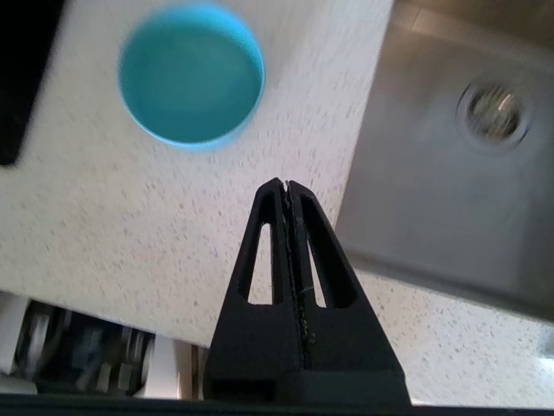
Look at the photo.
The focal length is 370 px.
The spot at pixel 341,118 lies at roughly 36.4 cm from the camera.
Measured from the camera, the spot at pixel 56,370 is 33.1 cm away.
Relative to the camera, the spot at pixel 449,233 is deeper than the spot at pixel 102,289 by 9.4 cm.
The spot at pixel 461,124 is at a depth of 49.1 cm.
